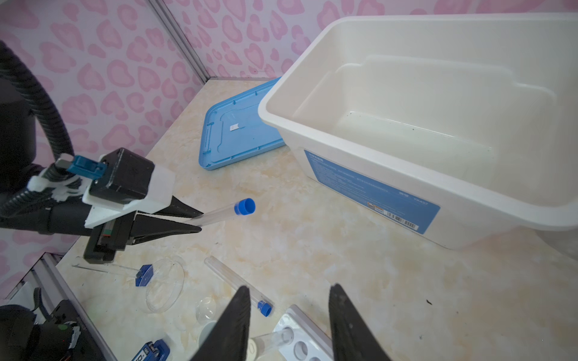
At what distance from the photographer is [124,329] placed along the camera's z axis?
38.1 centimetres

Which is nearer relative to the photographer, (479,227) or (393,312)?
(479,227)

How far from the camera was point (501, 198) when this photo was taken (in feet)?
0.48

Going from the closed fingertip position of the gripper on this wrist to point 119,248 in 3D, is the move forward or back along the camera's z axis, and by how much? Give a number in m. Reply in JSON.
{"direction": "forward", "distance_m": 0.098}

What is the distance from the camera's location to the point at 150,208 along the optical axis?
16.9 cm

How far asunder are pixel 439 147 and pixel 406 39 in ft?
0.58

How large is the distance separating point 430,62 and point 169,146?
681 millimetres

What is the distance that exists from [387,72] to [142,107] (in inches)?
29.59

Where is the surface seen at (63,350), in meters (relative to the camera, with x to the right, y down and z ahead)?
(-0.410, 0.291, 0.369)

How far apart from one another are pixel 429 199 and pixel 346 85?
290 mm

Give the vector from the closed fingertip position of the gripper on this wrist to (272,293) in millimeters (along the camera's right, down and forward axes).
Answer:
(-23, 121, 236)

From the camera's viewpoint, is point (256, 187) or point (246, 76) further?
point (246, 76)

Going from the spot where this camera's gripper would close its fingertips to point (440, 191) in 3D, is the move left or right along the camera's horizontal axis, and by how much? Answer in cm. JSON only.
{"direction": "right", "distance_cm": 12.8}

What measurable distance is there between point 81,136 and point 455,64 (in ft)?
2.90

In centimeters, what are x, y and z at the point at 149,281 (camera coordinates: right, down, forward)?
(-28.5, 19.3, 41.7)

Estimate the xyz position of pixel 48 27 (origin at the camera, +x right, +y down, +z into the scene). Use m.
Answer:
(-0.581, -0.349, 0.491)

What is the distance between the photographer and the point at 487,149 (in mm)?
326

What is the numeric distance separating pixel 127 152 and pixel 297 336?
0.26m

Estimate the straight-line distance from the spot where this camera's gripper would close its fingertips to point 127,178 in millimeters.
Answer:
136

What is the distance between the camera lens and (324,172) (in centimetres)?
32.1

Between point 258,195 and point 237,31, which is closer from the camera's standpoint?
point 258,195

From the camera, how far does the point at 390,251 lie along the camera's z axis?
30.6 cm

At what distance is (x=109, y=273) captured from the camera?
1.514 ft

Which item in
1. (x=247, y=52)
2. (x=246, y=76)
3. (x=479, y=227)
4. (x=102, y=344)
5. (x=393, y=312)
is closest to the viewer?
(x=479, y=227)

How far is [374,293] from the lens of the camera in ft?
0.94

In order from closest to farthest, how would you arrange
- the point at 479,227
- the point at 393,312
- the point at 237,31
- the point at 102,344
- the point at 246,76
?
the point at 479,227
the point at 393,312
the point at 102,344
the point at 237,31
the point at 246,76

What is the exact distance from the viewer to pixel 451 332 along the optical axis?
244 mm
